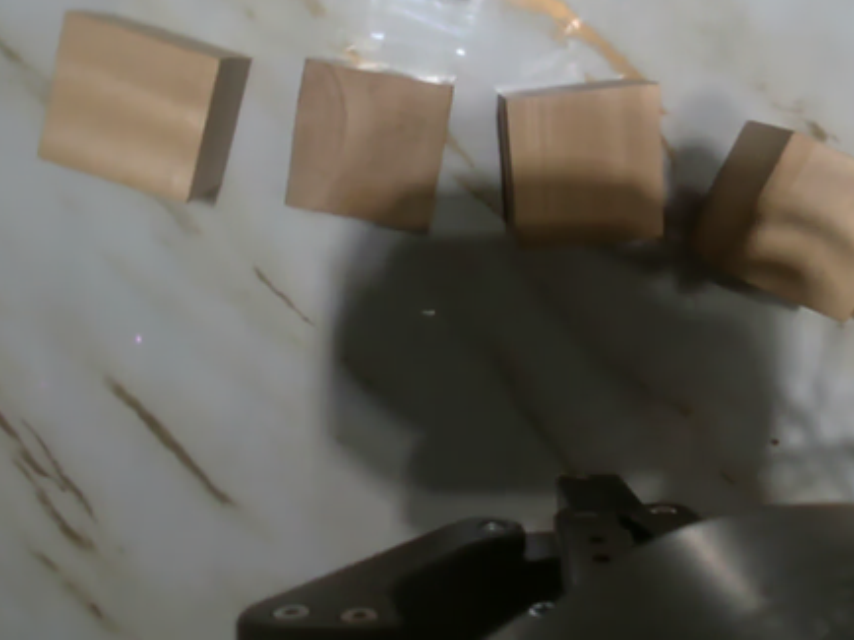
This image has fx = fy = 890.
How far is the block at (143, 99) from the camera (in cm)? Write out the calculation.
Real size ≈ 6.0 cm
Edges: (122, 181), (162, 31)
Size in the image = √((162 − 122)² + (181 − 31)²) = 155 px
Depth = focal length × real size / size in the image = 890 × 6.0 / 155 = 34.5 cm
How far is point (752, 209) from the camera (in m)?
0.35
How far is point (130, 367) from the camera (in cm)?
43.3
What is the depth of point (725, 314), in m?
0.42
